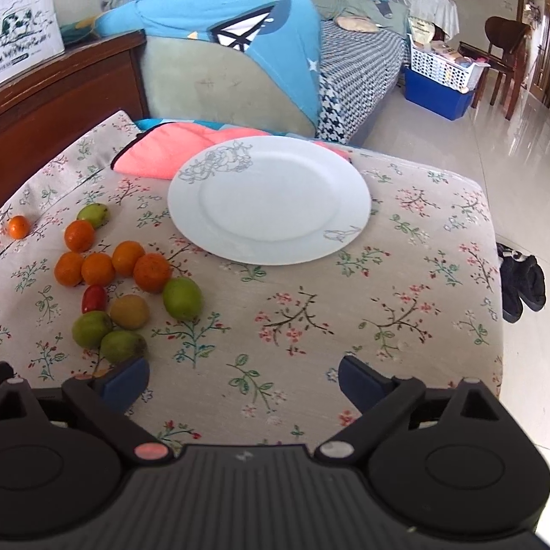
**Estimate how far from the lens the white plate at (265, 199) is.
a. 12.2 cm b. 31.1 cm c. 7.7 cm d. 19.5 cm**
b

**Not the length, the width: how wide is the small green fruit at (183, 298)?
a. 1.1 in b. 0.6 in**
a

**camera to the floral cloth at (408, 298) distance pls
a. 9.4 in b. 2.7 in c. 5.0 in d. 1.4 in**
a

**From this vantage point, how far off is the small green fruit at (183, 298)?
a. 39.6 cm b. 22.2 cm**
b

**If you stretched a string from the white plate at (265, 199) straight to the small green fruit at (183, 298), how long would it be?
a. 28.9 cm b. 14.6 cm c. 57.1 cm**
b

